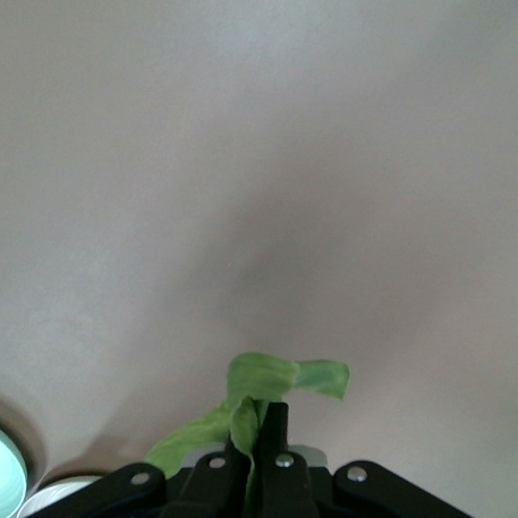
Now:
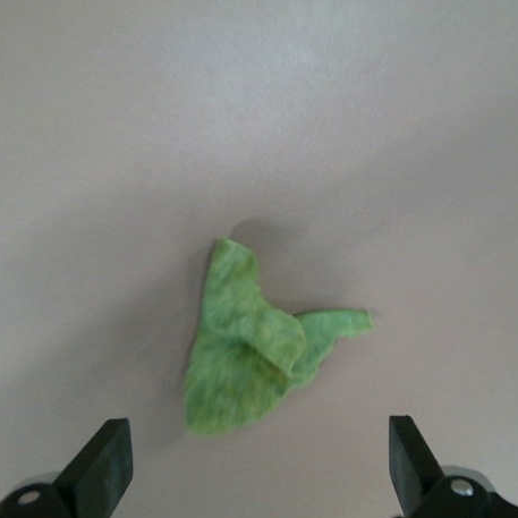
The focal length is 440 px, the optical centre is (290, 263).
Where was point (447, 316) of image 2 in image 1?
[454, 117]
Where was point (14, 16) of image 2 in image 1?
[139, 30]
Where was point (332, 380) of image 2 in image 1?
[389, 184]
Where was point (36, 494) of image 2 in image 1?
on the gripper
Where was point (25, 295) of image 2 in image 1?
[196, 187]
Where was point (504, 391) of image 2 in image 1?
[516, 157]
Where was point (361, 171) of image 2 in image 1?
[362, 40]
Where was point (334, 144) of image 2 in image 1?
[340, 29]
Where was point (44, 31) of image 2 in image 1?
[156, 31]
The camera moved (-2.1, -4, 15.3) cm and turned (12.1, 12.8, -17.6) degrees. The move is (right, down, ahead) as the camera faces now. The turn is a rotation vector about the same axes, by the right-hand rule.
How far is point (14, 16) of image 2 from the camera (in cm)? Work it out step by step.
Match in image 1: (139, 30)
Lens distortion: small
With the camera's turn undone = (139, 30) rotated by (-12.1, -12.8, 17.6) degrees = (107, 76)
Shift in x = 107 − 14 = 93 px
Pixels from centre = 107 − 290 = -183 px
Depth = (focal length × move right − pixels from centre × move ahead) ÷ shift = (440 × (-2.1) − (-183) × 15.3) ÷ 93 = (-924 − (-2799.9)) ÷ 93 = 1875.9 ÷ 93 = 20.2 cm
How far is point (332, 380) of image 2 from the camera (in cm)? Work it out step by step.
Match in image 1: (389, 184)
Lens distortion: small
With the camera's turn undone = (389, 184) rotated by (-12.1, -12.8, 17.6) degrees = (294, 295)
Shift in y = 295 − 380 = -85 px
Pixels from centre = 295 − 263 = 32 px
Depth = (focal length × move down − pixels from centre × move ahead) ÷ shift = (440 × (-4) − 32 × 15.3) ÷ (-85) = (-1760 − 489.6) ÷ (-85) = -2249.6 ÷ (-85) = 26.5 cm
